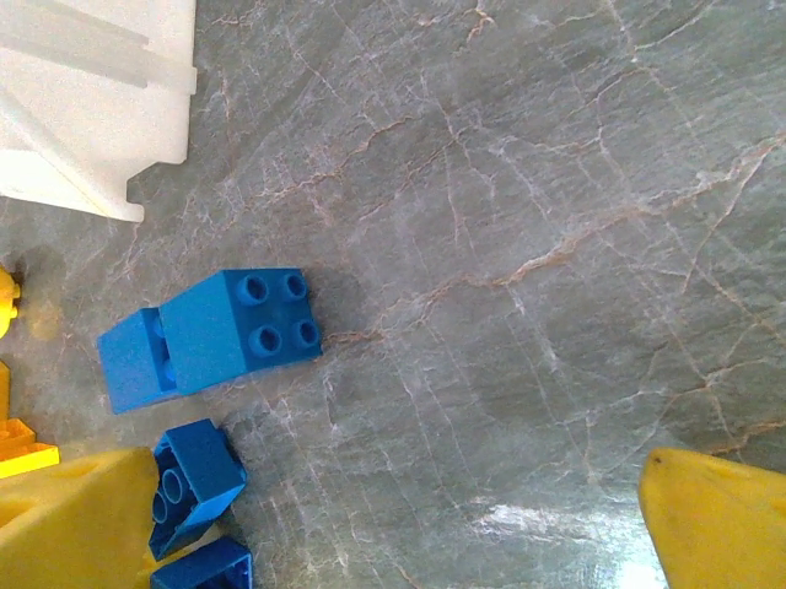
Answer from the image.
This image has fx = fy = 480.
Seen from the wrist camera, the yellow lego at pixel <9, 288> is offset from the fingertips by 25 centimetres left.
The along-axis distance from the fingertips to the yellow lego at pixel <9, 288> works out to 21 centimetres.
